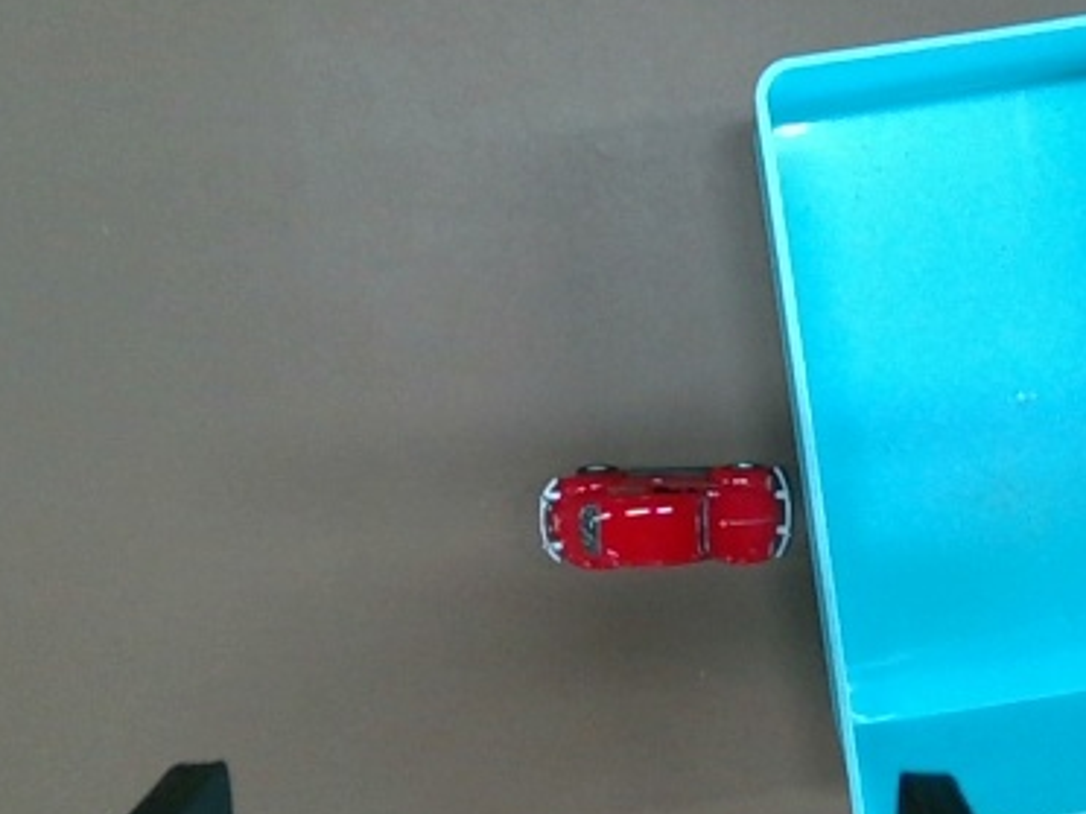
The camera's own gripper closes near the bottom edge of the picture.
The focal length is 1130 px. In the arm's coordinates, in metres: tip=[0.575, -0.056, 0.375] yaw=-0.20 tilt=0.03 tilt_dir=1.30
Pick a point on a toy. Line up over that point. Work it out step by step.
Toy: pixel (605, 517)
Going straight down, the gripper lands at: (618, 445)
Gap right in the image: about -0.006 m
Gap up in the image: about -0.027 m
Image right, in the arm's axes = (cos(yaw), sin(yaw)) = (cos(-0.20), sin(-0.20)) = (0.980, -0.199)
Image up, in the arm's axes = (-sin(yaw), cos(yaw)) = (0.199, 0.980)
Move = gap right * image right + gap up * image up = -0.006 * (0.980, -0.199) + (-0.027) * (0.199, 0.980) = (-0.011, -0.025) m
New position = tip + move = (0.575, -0.056) + (-0.011, -0.025) = (0.564, -0.081) m
Length of the move = sqrt((-0.011)^2 + (-0.025)^2) = 0.027 m
Lined up before the move (within 0.02 m)? 0.027 >= 0.02, so no
